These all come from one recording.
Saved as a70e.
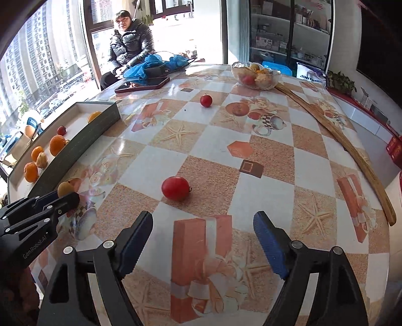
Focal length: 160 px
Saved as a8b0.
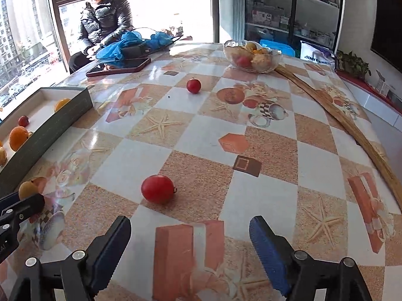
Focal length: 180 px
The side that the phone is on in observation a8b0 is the left.
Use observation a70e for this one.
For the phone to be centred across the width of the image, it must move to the right.
